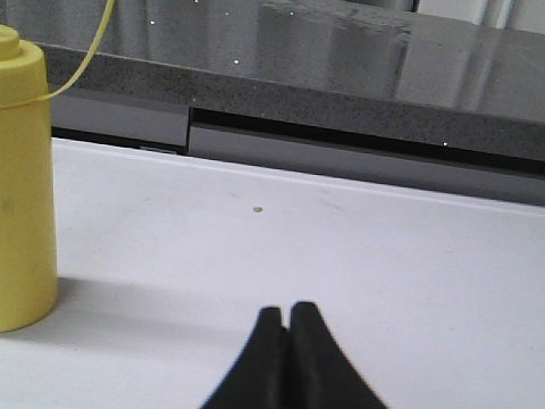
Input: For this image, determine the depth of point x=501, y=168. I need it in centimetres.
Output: 60.1 centimetres
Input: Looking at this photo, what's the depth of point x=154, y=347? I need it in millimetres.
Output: 351 millimetres
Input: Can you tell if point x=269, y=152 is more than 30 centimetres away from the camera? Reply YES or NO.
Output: YES
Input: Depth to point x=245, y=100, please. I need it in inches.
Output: 21.8 inches
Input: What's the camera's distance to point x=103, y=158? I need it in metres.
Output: 0.563 metres
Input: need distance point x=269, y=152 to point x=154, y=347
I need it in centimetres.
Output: 29.3 centimetres
